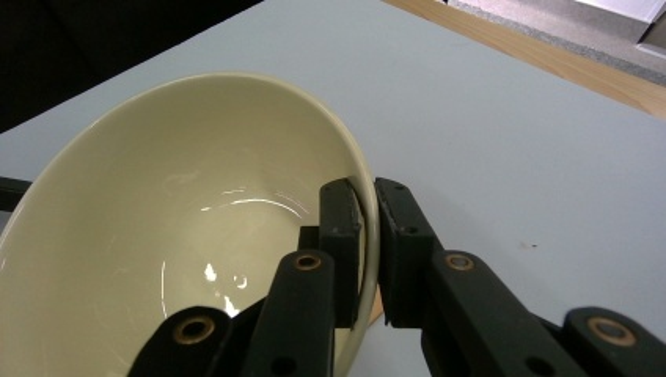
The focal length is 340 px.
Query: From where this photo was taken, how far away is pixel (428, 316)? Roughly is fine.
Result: About 7cm.
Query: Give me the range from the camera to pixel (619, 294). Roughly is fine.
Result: About 17cm.
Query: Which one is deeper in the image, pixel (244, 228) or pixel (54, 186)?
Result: It would be pixel (244, 228).
